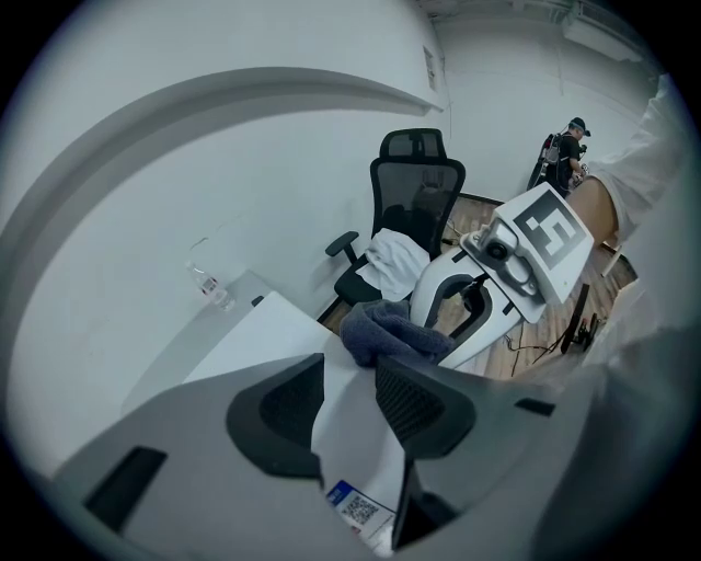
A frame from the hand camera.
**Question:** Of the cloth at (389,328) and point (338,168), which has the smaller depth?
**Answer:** the cloth at (389,328)

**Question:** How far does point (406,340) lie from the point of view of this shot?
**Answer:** approx. 0.115 m

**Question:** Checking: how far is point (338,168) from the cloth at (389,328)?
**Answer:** approx. 1.060 m

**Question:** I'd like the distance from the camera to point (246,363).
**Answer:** approx. 0.138 m

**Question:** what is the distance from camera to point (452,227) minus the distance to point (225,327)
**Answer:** approx. 1.353 m

